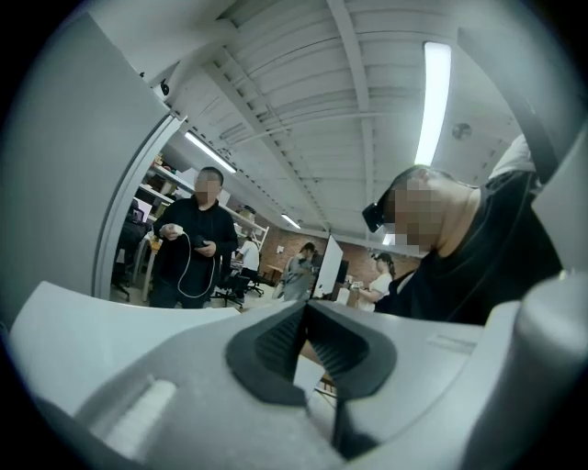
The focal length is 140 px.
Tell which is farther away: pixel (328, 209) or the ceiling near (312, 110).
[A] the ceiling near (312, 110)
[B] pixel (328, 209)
[B] pixel (328, 209)
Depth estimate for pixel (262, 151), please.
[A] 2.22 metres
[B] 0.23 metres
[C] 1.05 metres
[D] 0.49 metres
[A] 2.22 metres
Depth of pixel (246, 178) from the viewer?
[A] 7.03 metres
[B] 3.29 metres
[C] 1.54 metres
[B] 3.29 metres
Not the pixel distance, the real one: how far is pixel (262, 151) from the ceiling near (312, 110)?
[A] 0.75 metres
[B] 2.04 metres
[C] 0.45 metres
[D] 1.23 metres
[D] 1.23 metres
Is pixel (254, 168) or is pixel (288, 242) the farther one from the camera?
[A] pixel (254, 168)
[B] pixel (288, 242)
[B] pixel (288, 242)
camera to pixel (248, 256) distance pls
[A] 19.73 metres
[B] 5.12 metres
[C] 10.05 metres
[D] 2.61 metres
[D] 2.61 metres
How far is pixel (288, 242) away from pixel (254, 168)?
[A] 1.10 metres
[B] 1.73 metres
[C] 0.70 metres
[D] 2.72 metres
[D] 2.72 metres
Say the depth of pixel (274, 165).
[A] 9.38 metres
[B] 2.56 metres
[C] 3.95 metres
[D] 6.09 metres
[B] 2.56 metres
